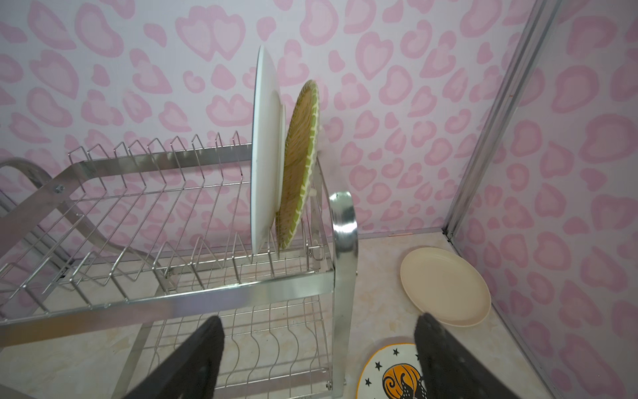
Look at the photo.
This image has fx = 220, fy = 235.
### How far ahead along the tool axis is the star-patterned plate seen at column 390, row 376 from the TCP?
17.2 centimetres

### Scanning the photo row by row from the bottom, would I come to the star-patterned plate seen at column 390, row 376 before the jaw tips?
yes

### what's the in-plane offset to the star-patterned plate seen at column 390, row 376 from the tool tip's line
right 14.1 centimetres; down 37.7 centimetres

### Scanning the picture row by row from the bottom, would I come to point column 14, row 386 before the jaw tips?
yes

